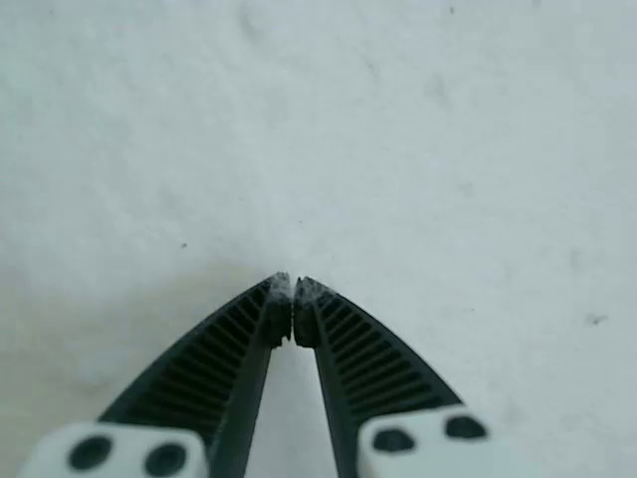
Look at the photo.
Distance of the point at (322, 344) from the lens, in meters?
Looks like 0.107 meters.
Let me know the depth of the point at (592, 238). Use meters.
That's 0.178 meters.
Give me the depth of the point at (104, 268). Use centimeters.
It's about 15.4 centimeters away.
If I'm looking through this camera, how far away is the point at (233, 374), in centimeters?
Depth: 9.7 centimeters.
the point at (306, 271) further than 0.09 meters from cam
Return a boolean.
True
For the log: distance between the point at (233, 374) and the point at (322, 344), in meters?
It's about 0.023 meters.
